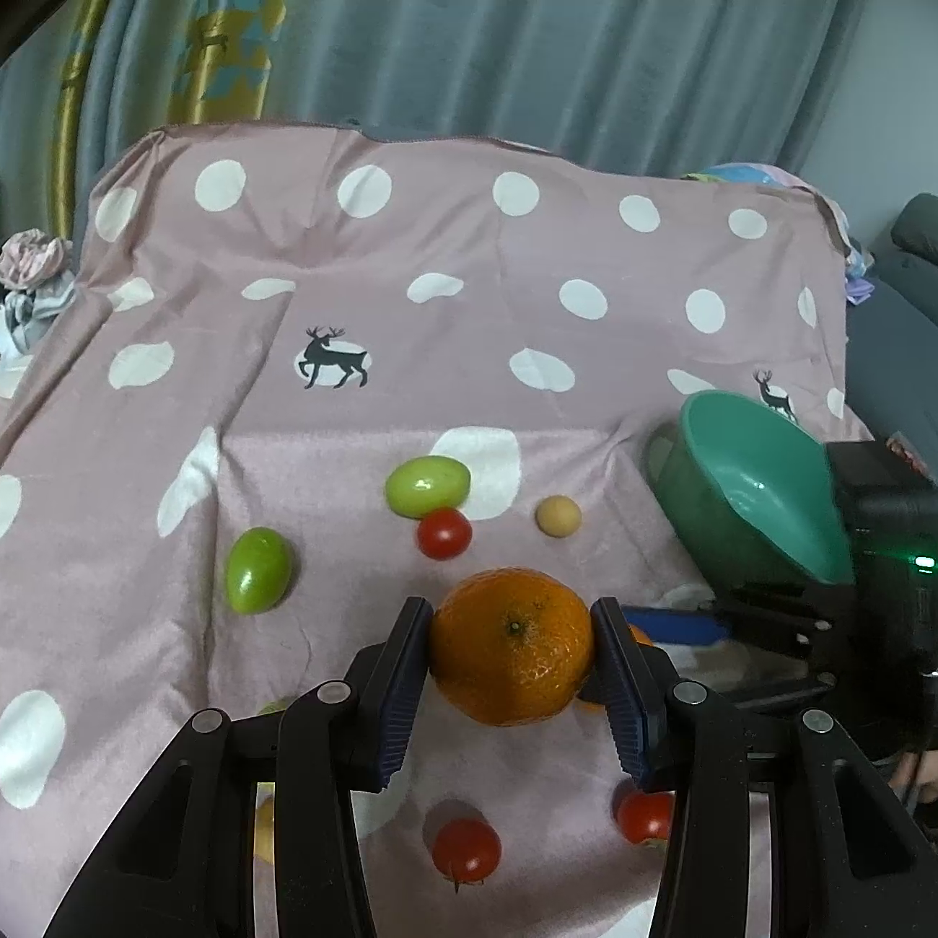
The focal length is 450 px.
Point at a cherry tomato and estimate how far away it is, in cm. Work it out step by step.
Location: (443, 532)
Endpoints: (418, 546), (468, 521)
Apparent span = √((468 − 418)² + (546 − 521)²) = 56 px
True span ≈ 3.1 cm
Depth = focal length × true span ÷ apparent span = 450 × 3.1 ÷ 56 = 24.9 cm
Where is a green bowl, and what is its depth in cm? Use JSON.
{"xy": [743, 486], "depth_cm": 37.3}
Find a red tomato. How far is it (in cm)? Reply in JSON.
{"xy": [643, 815], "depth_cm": 15.1}
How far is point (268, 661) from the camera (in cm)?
17.9
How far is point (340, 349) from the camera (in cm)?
36.6
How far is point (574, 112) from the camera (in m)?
0.735
